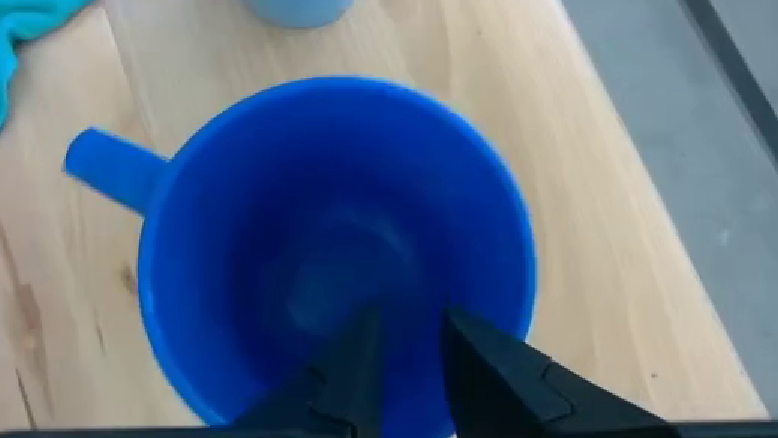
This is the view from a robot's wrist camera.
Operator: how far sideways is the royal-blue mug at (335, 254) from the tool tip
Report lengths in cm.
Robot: 2.3 cm left.
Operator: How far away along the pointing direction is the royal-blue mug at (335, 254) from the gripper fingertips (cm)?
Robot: 4.6 cm.
